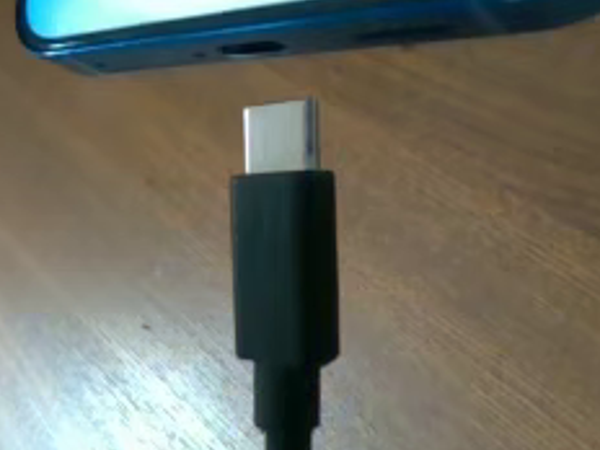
Not the pixel distance, the real one: how far is the spot at pixel x=353, y=324 from the spot at pixel x=267, y=190?
(A) 7 in (B) 11 in
B
depth of the spot at pixel x=358, y=381
(A) 7 in (B) 14 in
B
The spot at pixel x=358, y=381 is how far from the spot at pixel x=515, y=428?
(A) 3 in (B) 6 in
A
Estimate depth: the spot at pixel x=585, y=192.
(A) 8 in (B) 12 in (C) 5 in (D) 3 in
B
Find the depth of the spot at pixel x=353, y=324.
(A) 10 in (B) 7 in (C) 14 in
C
